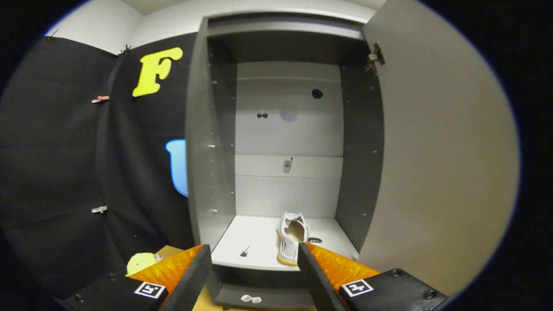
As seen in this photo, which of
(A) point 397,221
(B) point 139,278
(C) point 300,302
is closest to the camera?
(B) point 139,278

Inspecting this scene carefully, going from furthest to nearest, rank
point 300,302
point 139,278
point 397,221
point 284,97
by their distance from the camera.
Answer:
point 284,97 > point 300,302 > point 397,221 > point 139,278

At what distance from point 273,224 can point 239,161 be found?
25.7 cm

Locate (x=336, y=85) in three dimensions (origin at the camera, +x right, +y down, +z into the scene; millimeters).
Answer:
(207, -273, 563)

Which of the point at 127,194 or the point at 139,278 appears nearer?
the point at 139,278

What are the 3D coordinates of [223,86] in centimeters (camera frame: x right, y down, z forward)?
(-13.2, -21.1, 43.6)

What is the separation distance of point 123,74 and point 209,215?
1033 millimetres

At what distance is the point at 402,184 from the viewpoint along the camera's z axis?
248 millimetres

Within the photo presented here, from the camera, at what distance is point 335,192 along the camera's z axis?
1.934 ft

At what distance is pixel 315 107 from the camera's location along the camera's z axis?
0.578m

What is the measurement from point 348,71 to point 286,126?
285 mm

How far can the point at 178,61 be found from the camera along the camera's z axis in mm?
676

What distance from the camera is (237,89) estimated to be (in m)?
0.578

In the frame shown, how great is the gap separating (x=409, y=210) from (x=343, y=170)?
1.137ft

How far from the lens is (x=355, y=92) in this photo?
17.26 inches

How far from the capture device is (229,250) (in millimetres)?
363

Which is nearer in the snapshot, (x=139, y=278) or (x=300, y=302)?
(x=139, y=278)

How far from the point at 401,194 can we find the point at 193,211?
367 millimetres

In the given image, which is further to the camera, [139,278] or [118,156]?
[118,156]

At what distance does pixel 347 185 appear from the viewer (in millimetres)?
523

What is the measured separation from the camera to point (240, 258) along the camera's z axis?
33.2 cm

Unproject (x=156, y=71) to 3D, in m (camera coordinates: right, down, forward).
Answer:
(-0.572, -0.502, 0.675)

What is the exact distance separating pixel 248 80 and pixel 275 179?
1.298 feet
